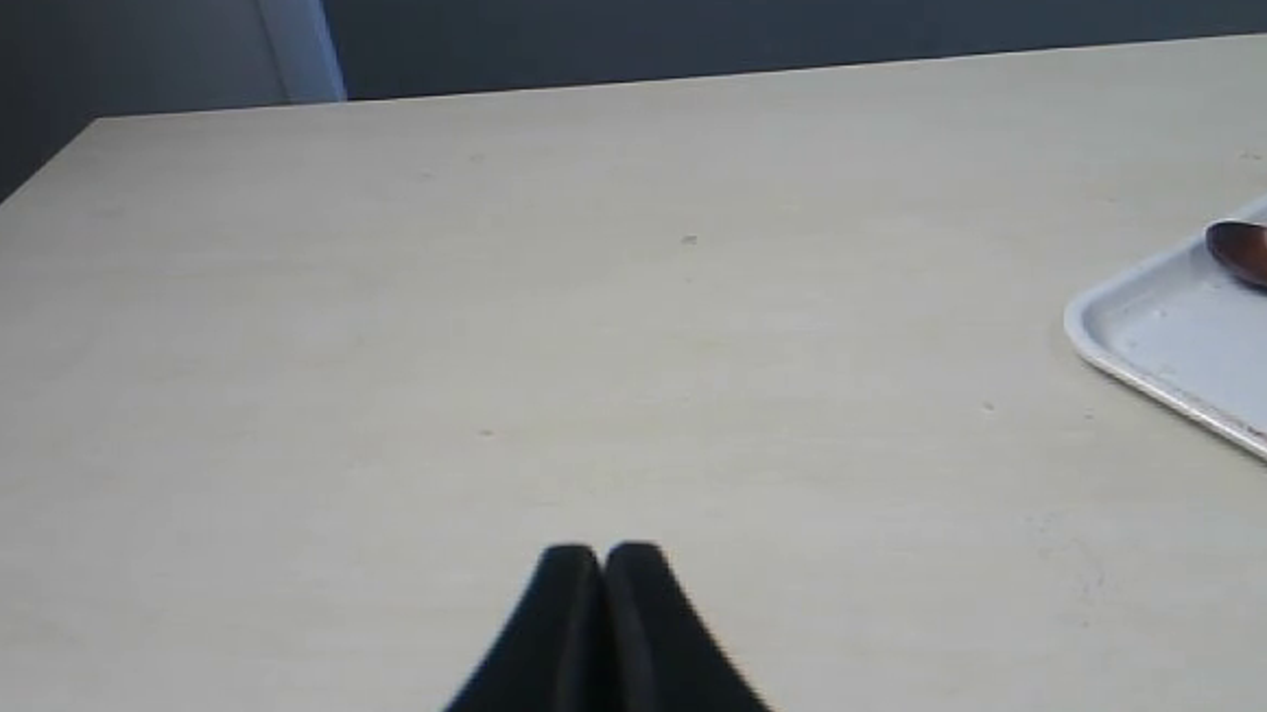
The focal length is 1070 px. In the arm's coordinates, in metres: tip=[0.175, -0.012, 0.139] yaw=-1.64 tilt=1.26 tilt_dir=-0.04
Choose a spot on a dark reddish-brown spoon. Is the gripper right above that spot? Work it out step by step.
Dark reddish-brown spoon: pixel (1254, 252)
Spot straight below the gripper: below the picture
Error right in the picture ~ 0.252 m
Error up in the picture ~ 0.293 m
Picture right, in the arm's axes = (cos(yaw), sin(yaw)) = (cos(-1.64), sin(-1.64)) = (-0.069, -0.998)
Picture up, in the arm's axes = (-sin(yaw), cos(yaw)) = (0.998, -0.069)
Move = error right * picture right + error up * picture up = 0.252 * (-0.069, -0.998) + 0.293 * (0.998, -0.069) = (0.275, -0.272) m
Target = tip + move = (0.175, -0.012) + (0.275, -0.272) = (0.450, -0.284) m
Length of the move = sqrt(0.275**2 + (-0.272)**2) = 0.387 m
Lined up (within 0.02 m)? 0.387 >= 0.02, so no
